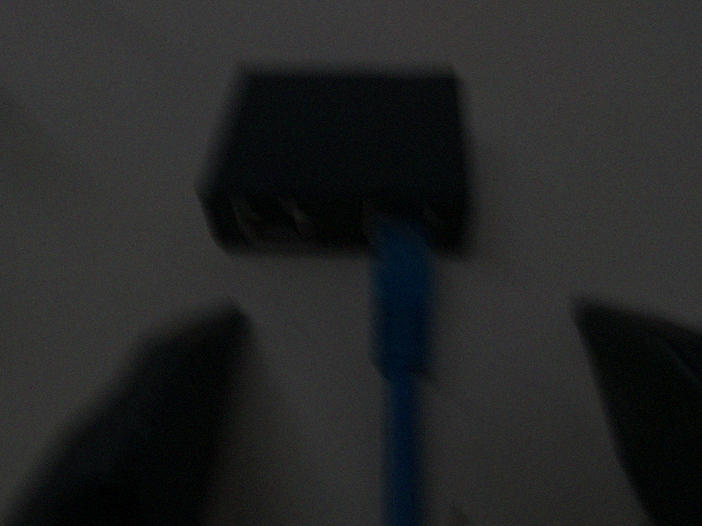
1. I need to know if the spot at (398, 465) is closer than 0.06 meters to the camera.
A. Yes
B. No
B. No
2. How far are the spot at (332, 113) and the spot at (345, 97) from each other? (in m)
0.007 meters
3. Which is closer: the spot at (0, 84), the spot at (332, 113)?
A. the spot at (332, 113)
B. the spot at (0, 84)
A. the spot at (332, 113)
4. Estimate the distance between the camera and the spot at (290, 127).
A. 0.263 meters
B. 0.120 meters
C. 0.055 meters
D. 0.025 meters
B. 0.120 meters
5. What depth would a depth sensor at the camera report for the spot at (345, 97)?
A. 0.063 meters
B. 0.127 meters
B. 0.127 meters
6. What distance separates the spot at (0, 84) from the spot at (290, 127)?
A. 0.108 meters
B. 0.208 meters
A. 0.108 meters
